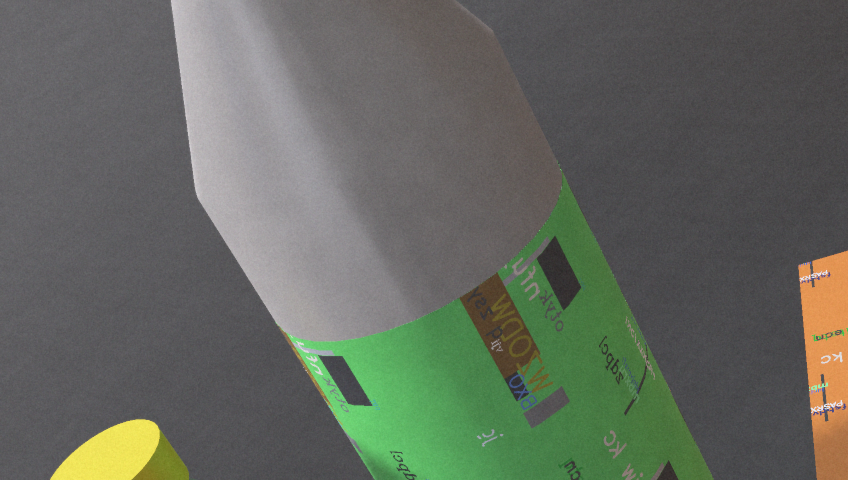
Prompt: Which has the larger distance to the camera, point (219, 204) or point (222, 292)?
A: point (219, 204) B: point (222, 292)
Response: B

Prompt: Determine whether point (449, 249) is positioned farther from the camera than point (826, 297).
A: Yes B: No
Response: B

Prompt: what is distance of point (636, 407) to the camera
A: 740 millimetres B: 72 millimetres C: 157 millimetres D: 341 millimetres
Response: D

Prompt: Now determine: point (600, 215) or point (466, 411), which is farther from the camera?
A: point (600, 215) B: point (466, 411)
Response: A

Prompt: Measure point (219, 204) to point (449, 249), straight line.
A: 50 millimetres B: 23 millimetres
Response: A

